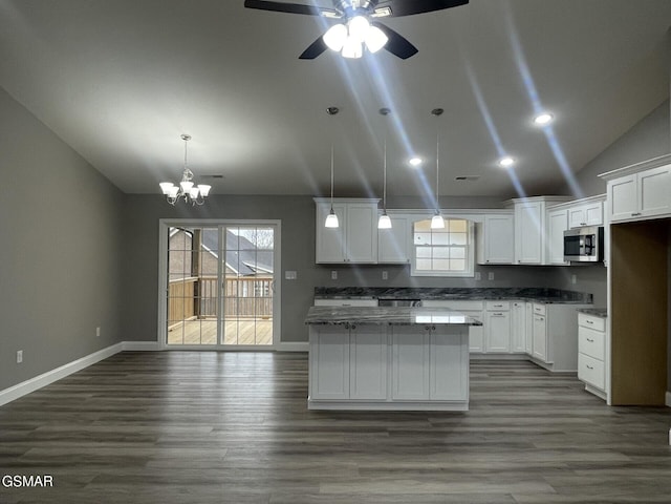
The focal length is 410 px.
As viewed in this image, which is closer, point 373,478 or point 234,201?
point 373,478

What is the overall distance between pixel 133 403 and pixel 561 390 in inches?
176

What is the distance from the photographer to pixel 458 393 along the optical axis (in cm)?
378

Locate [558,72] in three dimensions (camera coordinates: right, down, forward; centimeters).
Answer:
(201, -162, 366)

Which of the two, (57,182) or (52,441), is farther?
(57,182)

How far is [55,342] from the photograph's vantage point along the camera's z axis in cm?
471

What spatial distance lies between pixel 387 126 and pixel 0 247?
4.08 meters

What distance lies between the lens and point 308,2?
297 centimetres

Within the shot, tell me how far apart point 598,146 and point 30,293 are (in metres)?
6.72

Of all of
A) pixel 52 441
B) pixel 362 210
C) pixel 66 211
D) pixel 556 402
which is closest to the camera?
pixel 52 441

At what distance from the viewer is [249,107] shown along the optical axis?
13.7ft

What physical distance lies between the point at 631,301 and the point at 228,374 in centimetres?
446

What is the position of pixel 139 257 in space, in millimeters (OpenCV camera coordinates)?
(-3076, 91, 6379)

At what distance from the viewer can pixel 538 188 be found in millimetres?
6168

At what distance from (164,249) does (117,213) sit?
2.79ft

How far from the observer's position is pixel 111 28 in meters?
3.15

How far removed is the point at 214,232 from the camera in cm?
652

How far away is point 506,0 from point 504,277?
4.36 meters

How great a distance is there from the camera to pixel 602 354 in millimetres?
4141

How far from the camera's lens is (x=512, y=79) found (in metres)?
3.74

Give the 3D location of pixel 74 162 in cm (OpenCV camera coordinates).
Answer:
(-327, -112, 508)

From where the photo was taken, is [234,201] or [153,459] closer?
[153,459]

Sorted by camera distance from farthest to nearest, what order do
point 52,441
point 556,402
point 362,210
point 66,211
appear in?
point 362,210 > point 66,211 > point 556,402 > point 52,441
